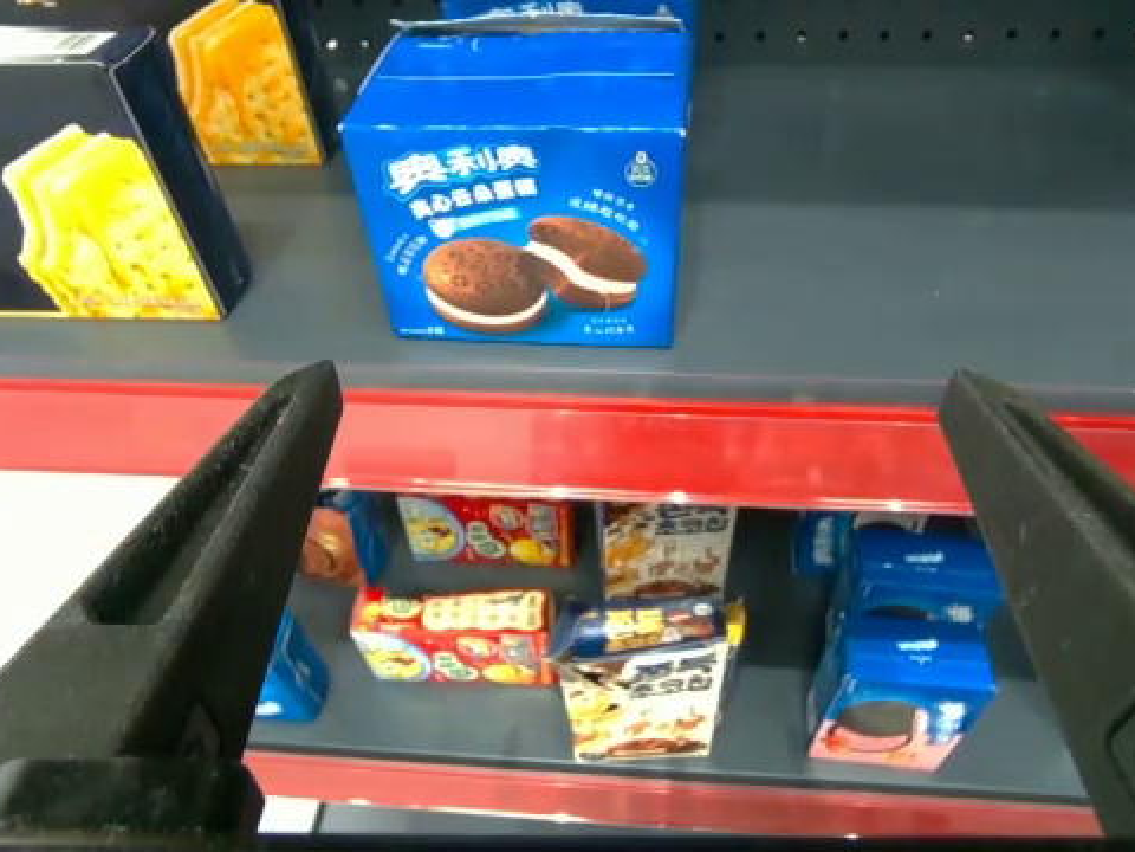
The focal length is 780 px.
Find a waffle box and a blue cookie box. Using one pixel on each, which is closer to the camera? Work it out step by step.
Waffle box: pixel (514, 126), depth ~ 21.6 cm
Blue cookie box: pixel (292, 694), depth ~ 56.7 cm
Depths: 21.6 < 56.7
Answer: waffle box
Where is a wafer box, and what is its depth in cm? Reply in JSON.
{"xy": [240, 43], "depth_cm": 33.3}
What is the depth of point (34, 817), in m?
0.06
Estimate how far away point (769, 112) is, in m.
0.40
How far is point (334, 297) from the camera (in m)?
0.29
